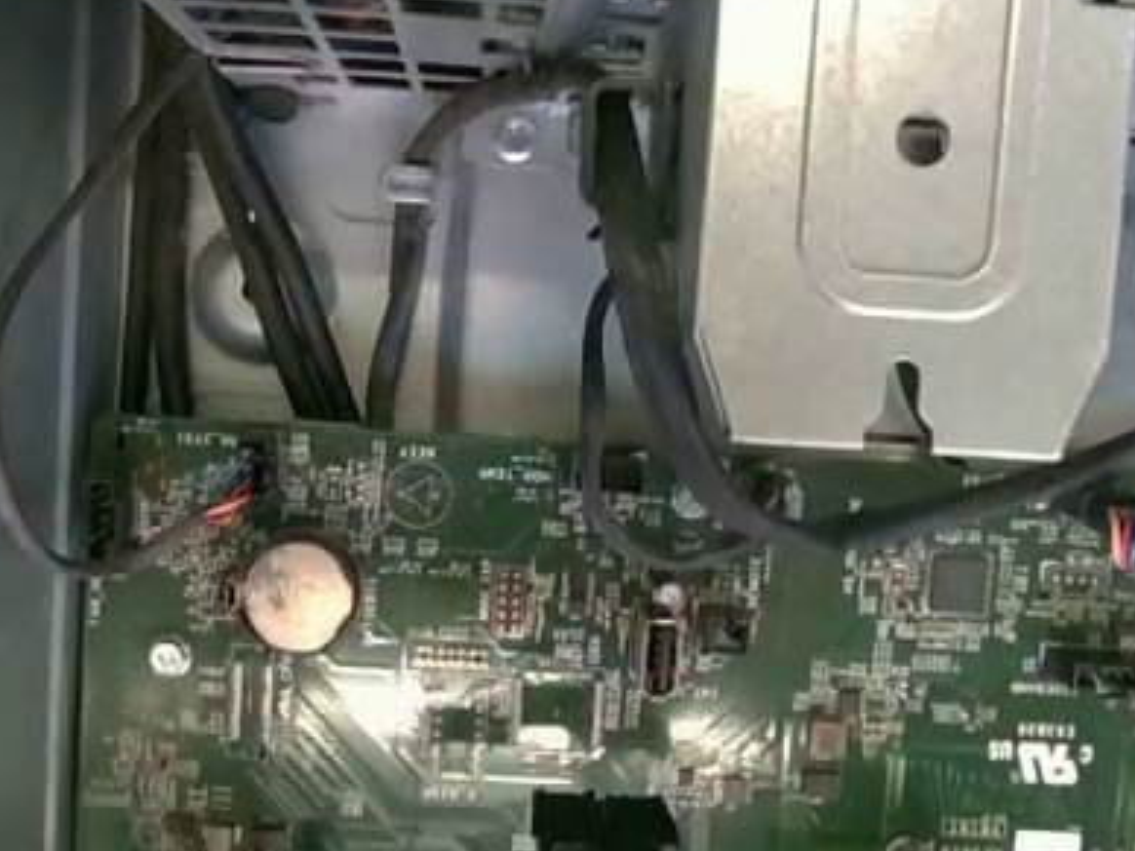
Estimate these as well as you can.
Input: The round coin battery at (299, 595) — how wide is it in reality? Reply in plain English.
Output: The width of the round coin battery at (299, 595) is 2.3 cm.
Input: Depth to the metal drive cage at (917, 68), please. Reply in plain English.
Output: The depth of the metal drive cage at (917, 68) is 13.0 cm.
